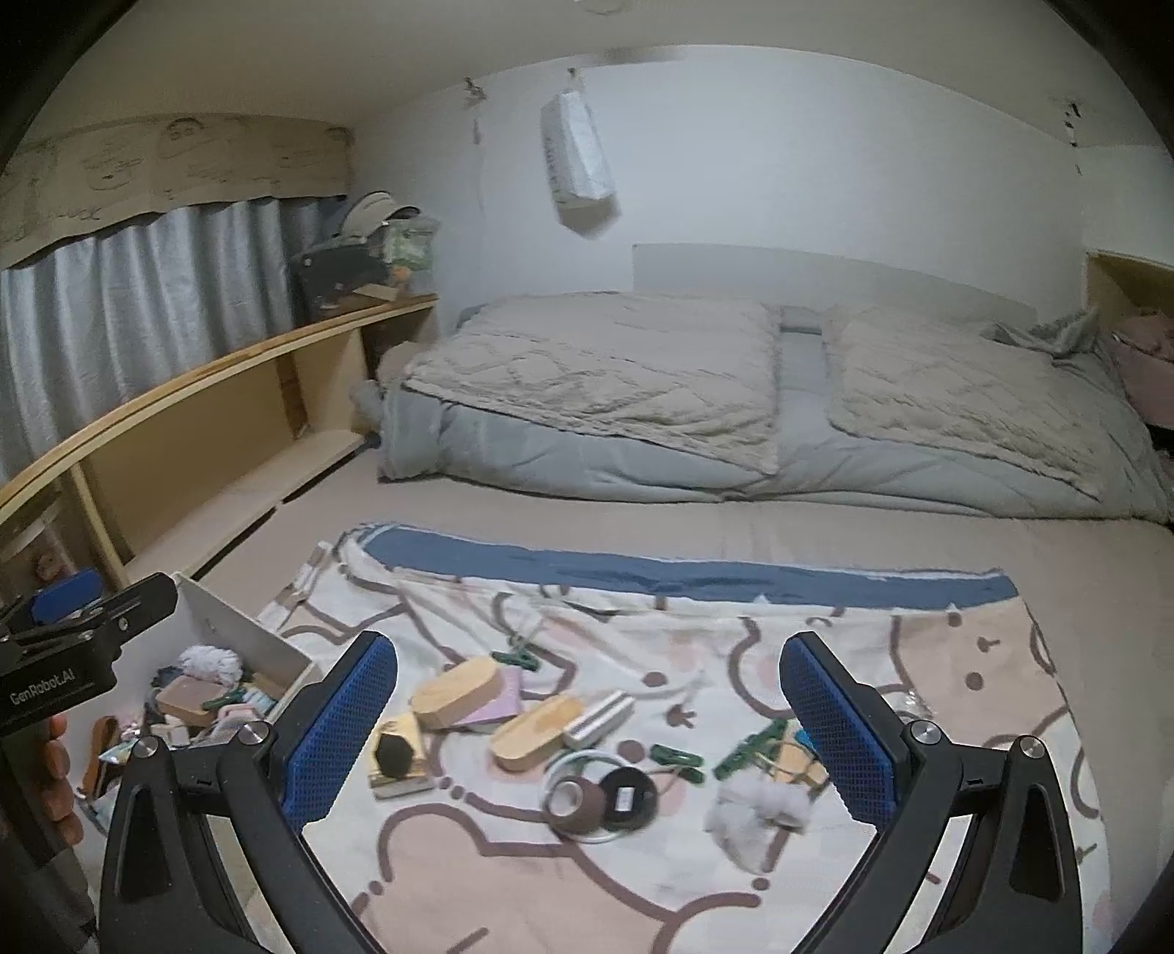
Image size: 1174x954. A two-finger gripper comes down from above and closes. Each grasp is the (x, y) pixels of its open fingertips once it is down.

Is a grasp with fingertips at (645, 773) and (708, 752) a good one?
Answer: No

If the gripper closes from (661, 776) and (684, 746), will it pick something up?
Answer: Yes

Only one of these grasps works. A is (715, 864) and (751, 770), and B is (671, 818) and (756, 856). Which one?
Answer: A

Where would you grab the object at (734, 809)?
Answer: [[704, 790], [799, 844]]

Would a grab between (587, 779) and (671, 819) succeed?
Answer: No

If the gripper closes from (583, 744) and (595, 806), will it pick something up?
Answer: No

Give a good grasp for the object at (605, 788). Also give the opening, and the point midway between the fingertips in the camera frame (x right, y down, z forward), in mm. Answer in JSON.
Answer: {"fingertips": [[597, 765], [606, 842]], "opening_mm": 68, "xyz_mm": [8, 223, 287]}

